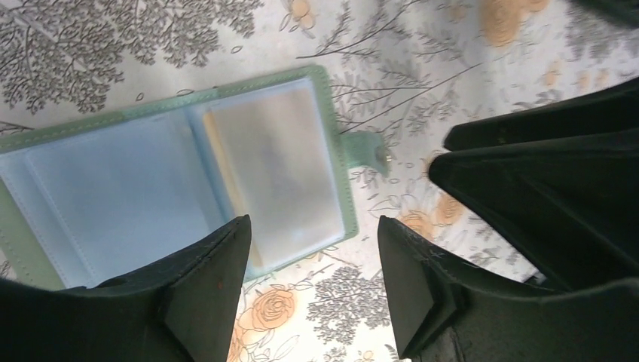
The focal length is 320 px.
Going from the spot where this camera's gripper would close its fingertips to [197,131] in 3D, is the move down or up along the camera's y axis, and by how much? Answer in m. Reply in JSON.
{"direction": "up", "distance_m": 0.044}

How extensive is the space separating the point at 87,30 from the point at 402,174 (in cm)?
18.3

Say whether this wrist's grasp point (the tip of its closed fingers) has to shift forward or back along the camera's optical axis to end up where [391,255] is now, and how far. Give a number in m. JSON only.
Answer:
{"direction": "back", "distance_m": 0.023}

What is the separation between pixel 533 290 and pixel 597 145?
6.9cm

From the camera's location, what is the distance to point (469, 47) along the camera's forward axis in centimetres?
22.1

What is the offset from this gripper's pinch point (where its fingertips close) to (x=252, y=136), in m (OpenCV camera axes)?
(-0.033, -0.043, 0.018)

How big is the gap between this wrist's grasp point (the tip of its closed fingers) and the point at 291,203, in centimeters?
3.9

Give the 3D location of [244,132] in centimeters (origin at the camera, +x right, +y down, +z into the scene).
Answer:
(-3.9, -2.6, 16.5)

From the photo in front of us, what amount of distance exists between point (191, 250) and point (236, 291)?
32mm

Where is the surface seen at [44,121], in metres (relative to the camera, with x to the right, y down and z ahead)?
(-0.115, -0.026, 0.133)

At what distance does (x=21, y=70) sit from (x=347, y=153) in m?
0.153

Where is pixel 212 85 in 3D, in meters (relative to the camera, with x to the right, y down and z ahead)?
(-0.053, -0.048, 0.157)

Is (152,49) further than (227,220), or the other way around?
(227,220)

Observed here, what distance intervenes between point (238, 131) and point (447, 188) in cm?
10.4

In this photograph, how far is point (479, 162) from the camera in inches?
5.19

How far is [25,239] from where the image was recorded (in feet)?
0.443

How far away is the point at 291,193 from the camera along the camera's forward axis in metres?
0.184

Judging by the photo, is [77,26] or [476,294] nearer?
[476,294]

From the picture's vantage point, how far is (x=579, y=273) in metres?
0.122

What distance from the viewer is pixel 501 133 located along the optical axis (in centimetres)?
16.1

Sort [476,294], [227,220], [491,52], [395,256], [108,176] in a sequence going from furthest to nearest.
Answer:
1. [491,52]
2. [227,220]
3. [108,176]
4. [395,256]
5. [476,294]

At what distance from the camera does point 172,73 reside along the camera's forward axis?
0.488ft

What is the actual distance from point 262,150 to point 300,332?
120 millimetres

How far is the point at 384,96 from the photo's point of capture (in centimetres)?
19.9

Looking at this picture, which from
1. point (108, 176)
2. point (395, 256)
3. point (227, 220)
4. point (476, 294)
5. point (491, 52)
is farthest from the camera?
point (491, 52)

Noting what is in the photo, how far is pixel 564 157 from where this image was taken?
0.113 meters

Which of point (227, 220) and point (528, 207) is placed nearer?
point (528, 207)
